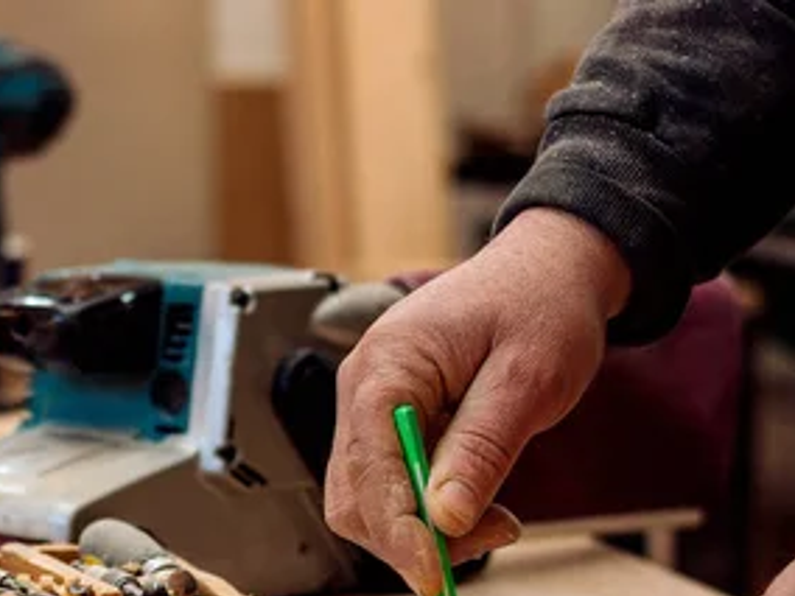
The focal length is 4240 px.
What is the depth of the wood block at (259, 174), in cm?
522.7
